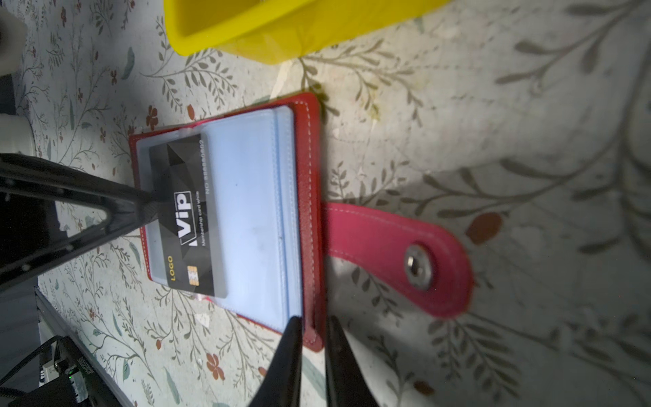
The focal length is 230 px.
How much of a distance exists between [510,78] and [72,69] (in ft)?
1.19

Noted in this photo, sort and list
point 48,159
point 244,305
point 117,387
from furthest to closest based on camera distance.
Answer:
1. point 48,159
2. point 117,387
3. point 244,305

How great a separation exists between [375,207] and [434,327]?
0.146 ft

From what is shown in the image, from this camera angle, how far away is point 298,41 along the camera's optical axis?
80 millimetres

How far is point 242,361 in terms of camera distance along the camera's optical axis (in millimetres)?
138

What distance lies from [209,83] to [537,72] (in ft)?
0.46

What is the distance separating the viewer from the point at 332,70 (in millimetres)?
91

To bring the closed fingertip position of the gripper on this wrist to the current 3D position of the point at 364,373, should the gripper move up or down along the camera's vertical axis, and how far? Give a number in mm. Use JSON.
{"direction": "down", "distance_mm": 18}

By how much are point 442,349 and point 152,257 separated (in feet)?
0.58

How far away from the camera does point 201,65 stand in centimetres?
13.1

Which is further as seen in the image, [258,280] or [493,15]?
[258,280]

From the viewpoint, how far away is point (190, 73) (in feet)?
0.45

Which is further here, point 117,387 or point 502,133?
point 117,387

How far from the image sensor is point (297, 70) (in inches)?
3.91

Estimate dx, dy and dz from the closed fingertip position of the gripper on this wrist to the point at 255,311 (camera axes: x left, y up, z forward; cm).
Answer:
(3.1, -0.1, 1.8)

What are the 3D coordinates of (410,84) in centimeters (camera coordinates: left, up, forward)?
(-3.2, 3.6, 7.7)

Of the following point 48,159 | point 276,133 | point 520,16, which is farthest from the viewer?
point 48,159

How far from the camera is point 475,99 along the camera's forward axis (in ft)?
0.23

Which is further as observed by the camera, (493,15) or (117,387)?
(117,387)

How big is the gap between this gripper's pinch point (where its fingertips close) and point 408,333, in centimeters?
3.6

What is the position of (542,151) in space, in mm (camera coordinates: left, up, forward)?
(-62, 12, 62)

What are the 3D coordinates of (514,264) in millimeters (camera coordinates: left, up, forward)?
(-59, -18, 68)

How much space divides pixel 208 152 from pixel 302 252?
69mm

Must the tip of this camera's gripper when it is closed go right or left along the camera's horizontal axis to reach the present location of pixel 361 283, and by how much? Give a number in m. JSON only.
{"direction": "right", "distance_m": 0.018}

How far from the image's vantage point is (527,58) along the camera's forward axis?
62mm

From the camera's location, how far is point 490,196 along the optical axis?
6.9 cm

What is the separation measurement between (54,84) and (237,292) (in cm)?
35.6
